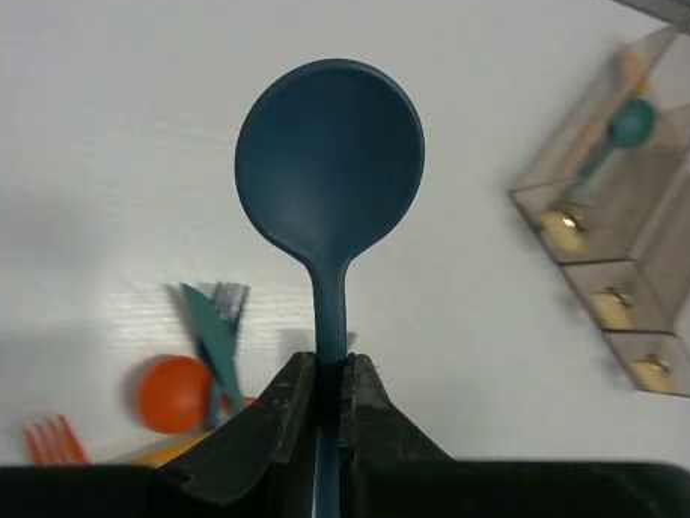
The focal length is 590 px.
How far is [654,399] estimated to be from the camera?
21.03 inches

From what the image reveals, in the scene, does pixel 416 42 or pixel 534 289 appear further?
pixel 534 289

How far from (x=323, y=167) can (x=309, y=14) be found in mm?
279

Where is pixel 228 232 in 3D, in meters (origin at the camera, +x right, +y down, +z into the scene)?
(-0.066, -0.014, 0.334)

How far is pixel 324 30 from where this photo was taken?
0.380m

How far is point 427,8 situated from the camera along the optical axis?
0.427 m

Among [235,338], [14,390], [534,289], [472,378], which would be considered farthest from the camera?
[534,289]

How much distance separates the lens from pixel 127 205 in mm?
307

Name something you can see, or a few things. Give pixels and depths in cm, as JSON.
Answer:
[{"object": "dark teal spoon", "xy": [330, 158], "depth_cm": 12.9}]

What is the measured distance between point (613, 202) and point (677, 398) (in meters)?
0.205

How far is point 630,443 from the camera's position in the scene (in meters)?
0.511

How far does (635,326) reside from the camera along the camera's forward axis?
46.3cm

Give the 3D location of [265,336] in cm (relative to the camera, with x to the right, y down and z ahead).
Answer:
(-4.6, 4.5, 34.1)

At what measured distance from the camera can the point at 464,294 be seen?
16.64 inches

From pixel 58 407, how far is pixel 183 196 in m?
0.125

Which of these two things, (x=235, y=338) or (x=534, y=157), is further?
(x=534, y=157)

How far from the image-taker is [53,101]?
0.294m

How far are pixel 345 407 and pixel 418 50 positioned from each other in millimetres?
361
